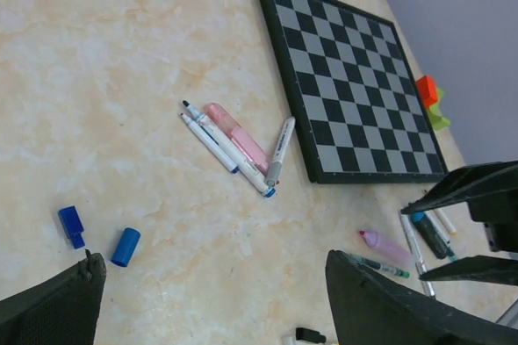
Input: How far in front of the end effector tip, along its axis, is the thin white pen seen at <202, 135>? [m] Return JSON.
Output: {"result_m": 0.237}
Input: Give the along-axis distance from the fingertip plane to the blue cap seen at <130, 237>. [m] Return JSON.
Output: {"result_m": 0.107}
Input: Lateral shift needed to align the end effector with the thin white pen seen at <202, 135>? [m] Return JSON. Positive means right.
Output: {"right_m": -0.017}
Input: how far sideways is the blue cap seen at <130, 237> from the tool tip
[m] Return JSON. Count right as positive.
Output: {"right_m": -0.074}
